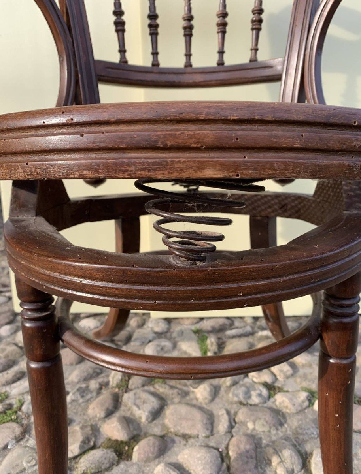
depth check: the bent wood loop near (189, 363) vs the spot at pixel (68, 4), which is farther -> The spot at pixel (68, 4).
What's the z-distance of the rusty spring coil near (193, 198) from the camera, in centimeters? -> 52.9 centimeters.
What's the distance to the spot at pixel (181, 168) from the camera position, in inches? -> 16.4 inches.
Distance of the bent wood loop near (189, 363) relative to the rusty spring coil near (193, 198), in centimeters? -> 19.3 centimeters.
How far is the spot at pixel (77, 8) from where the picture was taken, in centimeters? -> 79.0 centimeters.
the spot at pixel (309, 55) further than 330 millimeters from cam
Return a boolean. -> True
